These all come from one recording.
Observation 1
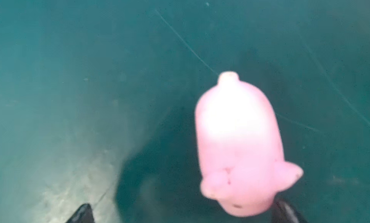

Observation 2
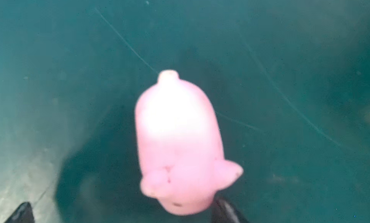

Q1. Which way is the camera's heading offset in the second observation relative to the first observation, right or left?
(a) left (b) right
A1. (b)

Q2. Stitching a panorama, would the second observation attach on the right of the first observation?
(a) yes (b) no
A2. (a)

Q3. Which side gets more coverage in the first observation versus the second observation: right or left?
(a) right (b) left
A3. (b)

